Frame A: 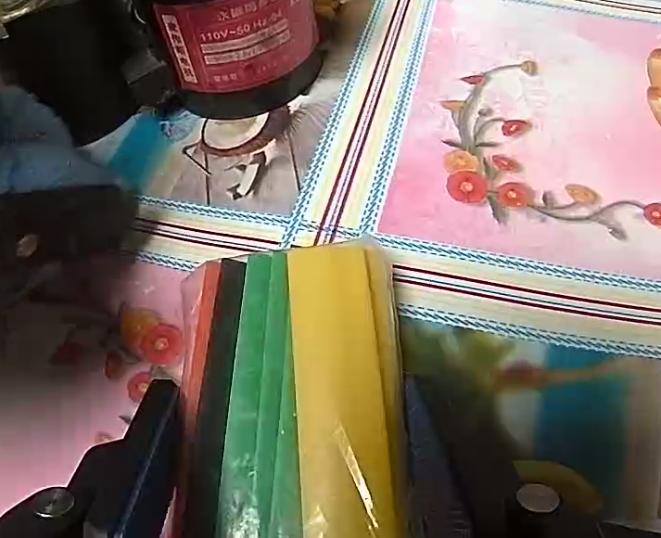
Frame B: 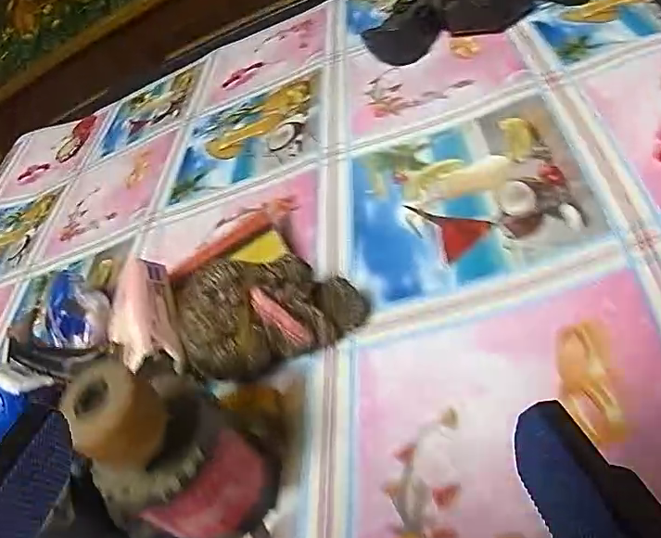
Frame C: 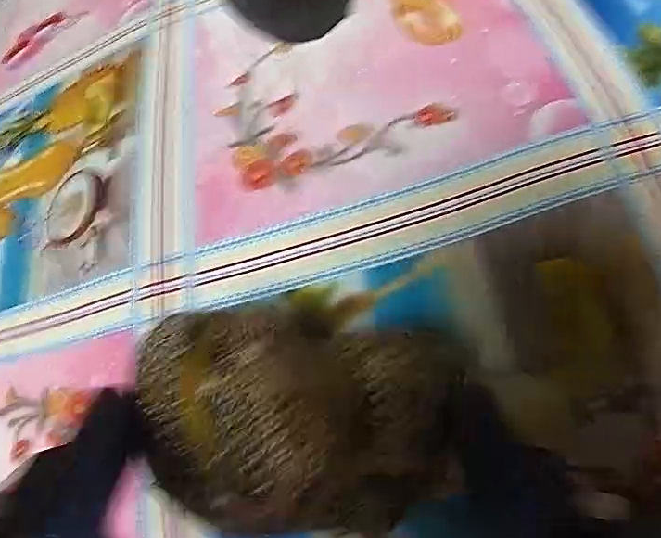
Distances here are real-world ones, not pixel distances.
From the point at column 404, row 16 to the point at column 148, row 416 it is sixteen centimetres.
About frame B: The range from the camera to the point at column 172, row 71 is sixty-four centimetres.
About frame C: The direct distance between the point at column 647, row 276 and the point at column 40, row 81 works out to twenty-seven centimetres.
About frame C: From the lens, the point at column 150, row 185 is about nineteen centimetres away.
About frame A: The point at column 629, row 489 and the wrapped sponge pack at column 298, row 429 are eight centimetres apart.
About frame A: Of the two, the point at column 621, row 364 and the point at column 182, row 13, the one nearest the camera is the point at column 621, row 364.
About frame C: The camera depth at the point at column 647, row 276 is thirteen centimetres.
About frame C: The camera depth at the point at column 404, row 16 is nineteen centimetres.
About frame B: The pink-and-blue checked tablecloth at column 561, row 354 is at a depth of twenty-one centimetres.
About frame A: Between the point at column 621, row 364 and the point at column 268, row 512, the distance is nine centimetres.
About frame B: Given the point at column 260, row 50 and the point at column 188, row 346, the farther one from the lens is the point at column 260, row 50.
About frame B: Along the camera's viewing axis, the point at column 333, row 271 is thirty centimetres out.
